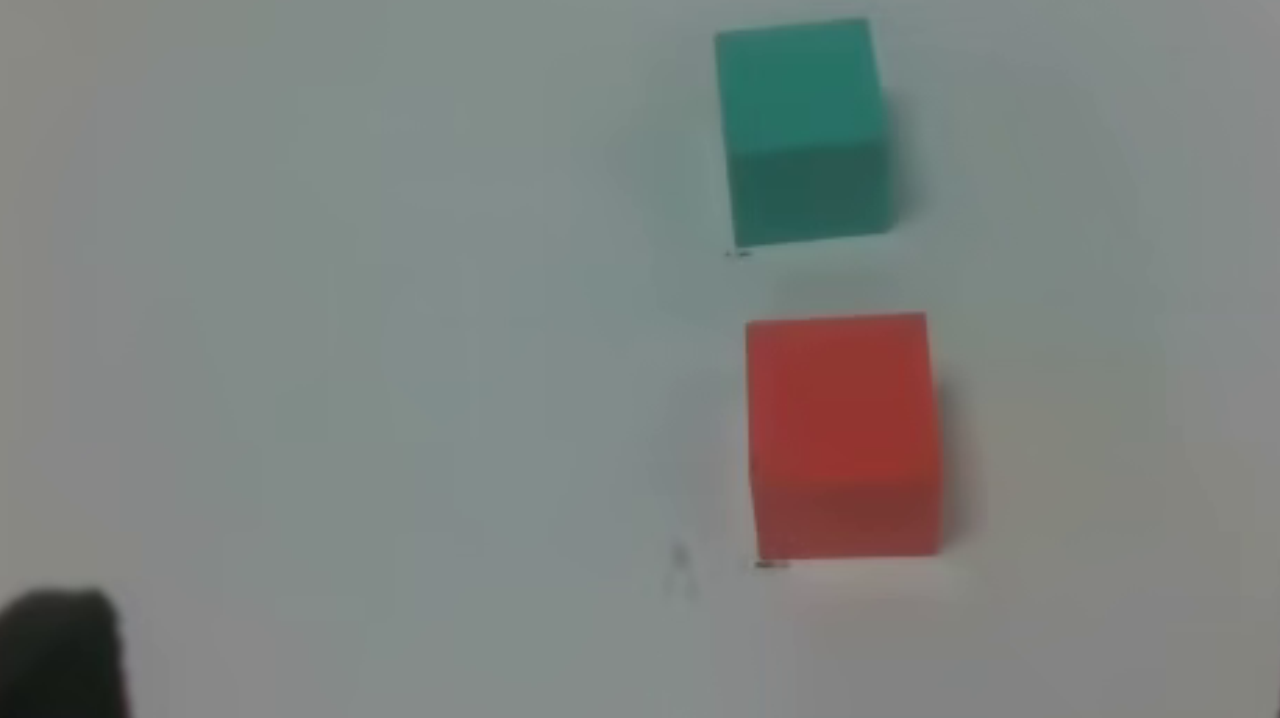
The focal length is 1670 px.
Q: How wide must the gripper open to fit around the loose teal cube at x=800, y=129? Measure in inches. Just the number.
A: 1.5
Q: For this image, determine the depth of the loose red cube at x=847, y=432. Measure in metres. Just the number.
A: 0.342
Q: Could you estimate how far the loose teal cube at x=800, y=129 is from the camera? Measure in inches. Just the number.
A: 15.5
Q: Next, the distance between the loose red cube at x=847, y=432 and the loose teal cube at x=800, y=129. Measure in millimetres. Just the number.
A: 83
